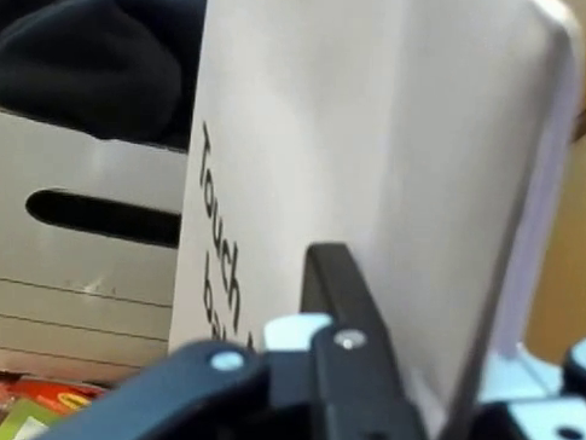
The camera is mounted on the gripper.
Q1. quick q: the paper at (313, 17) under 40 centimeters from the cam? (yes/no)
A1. yes

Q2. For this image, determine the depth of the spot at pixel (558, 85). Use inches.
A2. approximately 3.8 inches

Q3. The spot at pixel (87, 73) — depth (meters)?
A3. approximately 0.404 meters

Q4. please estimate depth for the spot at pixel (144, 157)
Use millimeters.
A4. approximately 426 millimeters

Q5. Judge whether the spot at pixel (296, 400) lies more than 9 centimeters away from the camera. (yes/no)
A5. yes

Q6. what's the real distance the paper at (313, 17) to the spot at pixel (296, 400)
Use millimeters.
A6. approximately 74 millimeters

